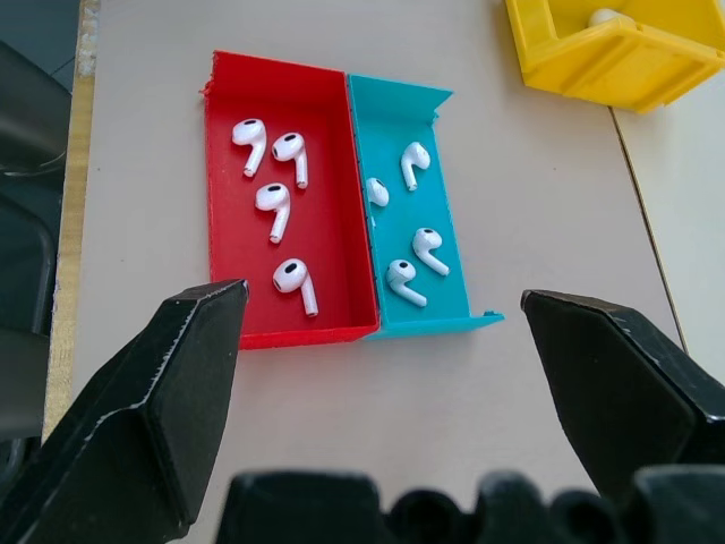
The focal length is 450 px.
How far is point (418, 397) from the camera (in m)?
0.237
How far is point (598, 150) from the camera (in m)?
0.363
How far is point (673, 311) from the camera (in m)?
0.330
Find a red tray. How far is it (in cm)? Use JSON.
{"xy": [292, 96], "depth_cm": 25.9}
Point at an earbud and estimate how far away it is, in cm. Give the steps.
Position in the image: (290, 277)
Opposite edges: (280, 265), (315, 301)
Size in the image = sqrt((315 - 280)^2 + (301 - 265)^2) = 50 px
Physical size ≈ 2.5 cm
Depth = focal length * physical size / size in the image = 450 * 2.5 / 50 = 22.5 cm
